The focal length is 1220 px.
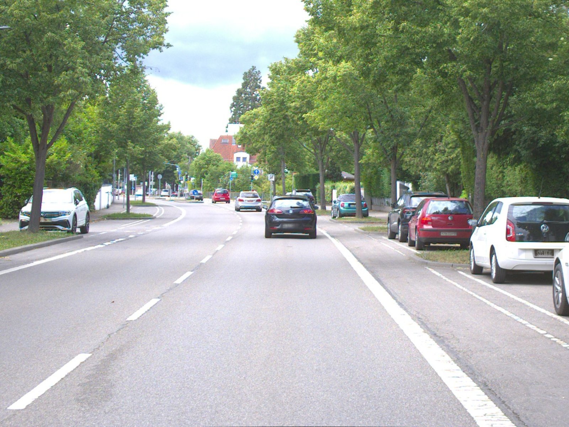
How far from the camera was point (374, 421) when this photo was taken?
834cm

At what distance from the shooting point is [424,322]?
47.9ft

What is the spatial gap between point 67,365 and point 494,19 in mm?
15264

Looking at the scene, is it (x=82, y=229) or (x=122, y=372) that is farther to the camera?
(x=82, y=229)

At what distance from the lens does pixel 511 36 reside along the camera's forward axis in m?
25.4

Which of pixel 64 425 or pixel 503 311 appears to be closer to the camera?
pixel 64 425

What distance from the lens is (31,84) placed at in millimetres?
36511

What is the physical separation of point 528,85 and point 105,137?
39.5 m

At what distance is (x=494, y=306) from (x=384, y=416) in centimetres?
857

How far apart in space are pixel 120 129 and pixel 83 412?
5890 cm

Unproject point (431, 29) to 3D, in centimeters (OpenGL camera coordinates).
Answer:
(306, 382, -2540)

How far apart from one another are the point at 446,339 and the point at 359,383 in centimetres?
339

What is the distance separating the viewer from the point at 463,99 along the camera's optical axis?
29632 millimetres

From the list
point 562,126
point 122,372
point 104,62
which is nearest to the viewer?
point 122,372

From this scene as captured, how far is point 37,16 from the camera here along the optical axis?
35.0 metres

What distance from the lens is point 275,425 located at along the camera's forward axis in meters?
8.11

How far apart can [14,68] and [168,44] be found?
4.60 meters

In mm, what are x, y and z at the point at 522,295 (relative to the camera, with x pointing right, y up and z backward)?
(3622, -1240, -18517)

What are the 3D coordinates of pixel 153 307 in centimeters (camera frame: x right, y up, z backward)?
(-174, -123, -1620)

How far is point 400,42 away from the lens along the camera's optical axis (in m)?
26.3

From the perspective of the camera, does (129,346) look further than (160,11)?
No

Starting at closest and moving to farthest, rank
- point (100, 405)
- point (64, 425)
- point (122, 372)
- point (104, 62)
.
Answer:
point (64, 425) < point (100, 405) < point (122, 372) < point (104, 62)

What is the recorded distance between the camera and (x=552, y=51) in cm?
2555
